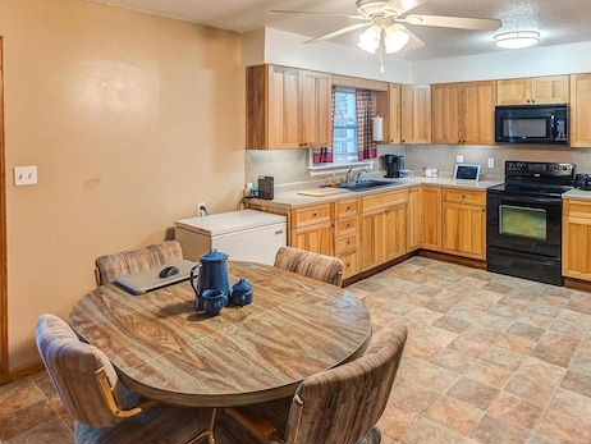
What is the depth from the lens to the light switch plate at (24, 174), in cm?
301.2
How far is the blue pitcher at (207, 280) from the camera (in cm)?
206.4
